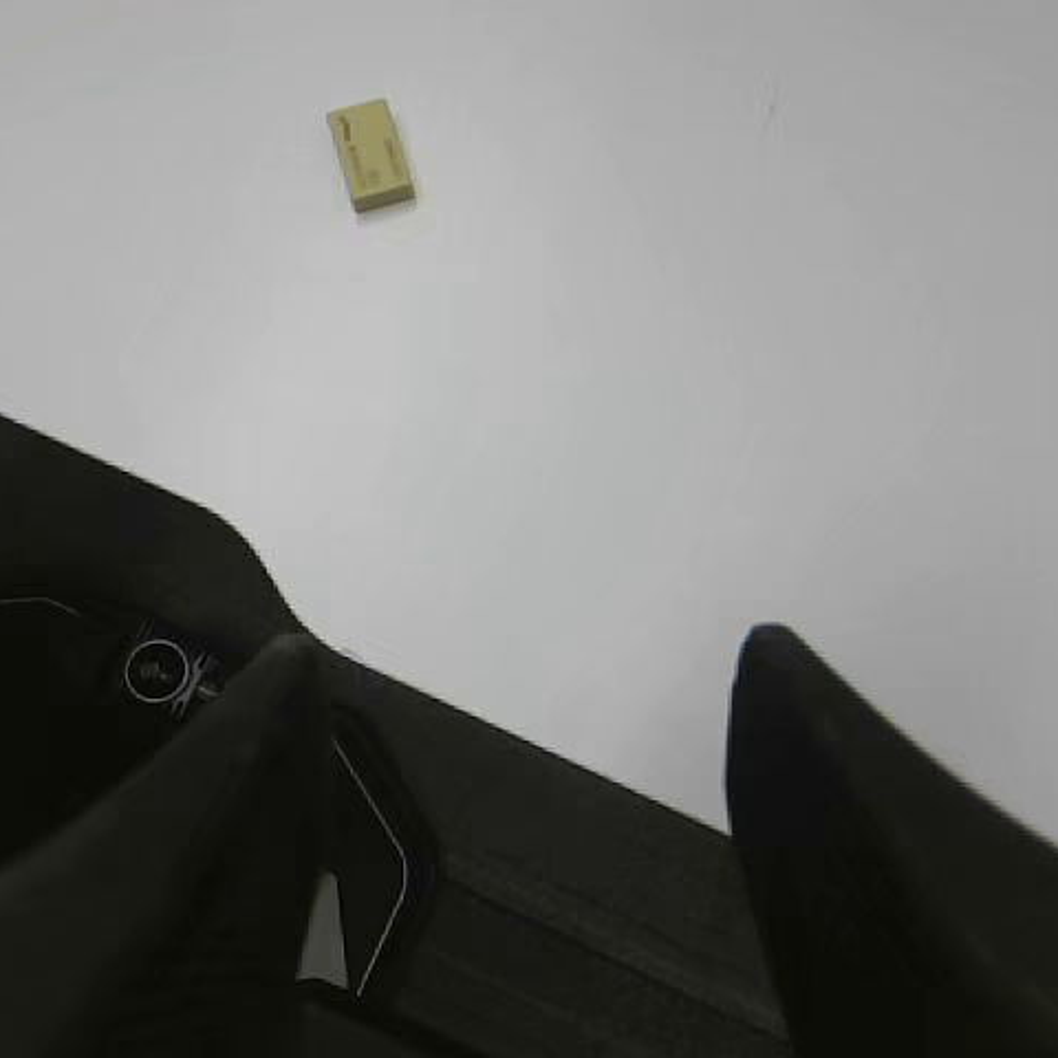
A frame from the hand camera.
Planning a pinch grasp on the yellow block at <369, 155>: how wide is it, in millimeters?
Answer:
20 mm
